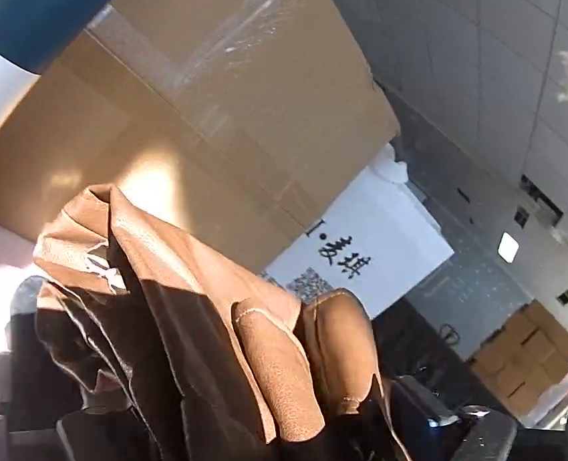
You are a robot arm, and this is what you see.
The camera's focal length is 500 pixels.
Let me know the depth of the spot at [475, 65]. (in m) 3.420 meters
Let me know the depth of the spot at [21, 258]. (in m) 0.307 meters
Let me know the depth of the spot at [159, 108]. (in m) 0.331 meters
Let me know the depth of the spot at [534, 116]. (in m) 3.249 meters
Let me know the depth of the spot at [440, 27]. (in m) 3.411 meters
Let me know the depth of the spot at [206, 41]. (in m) 0.319 meters
